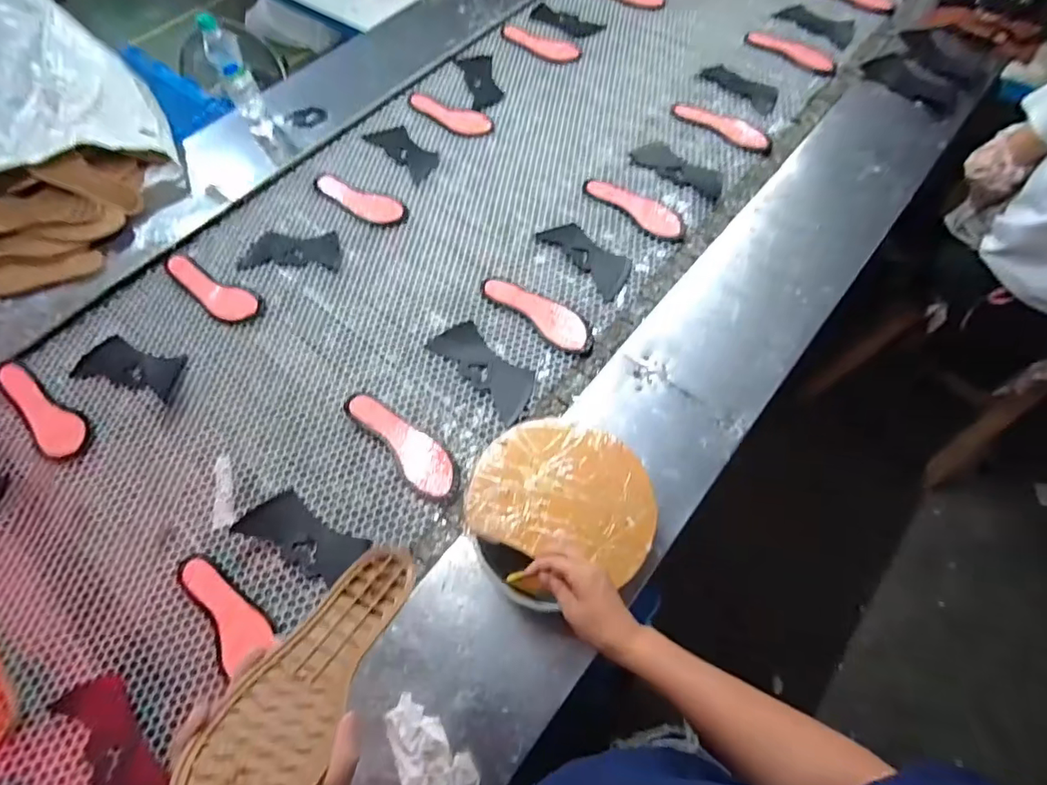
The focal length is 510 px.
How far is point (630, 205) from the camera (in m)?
1.03
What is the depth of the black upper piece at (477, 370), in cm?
86.9
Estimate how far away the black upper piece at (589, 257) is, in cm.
97.6
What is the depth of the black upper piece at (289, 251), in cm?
102.0
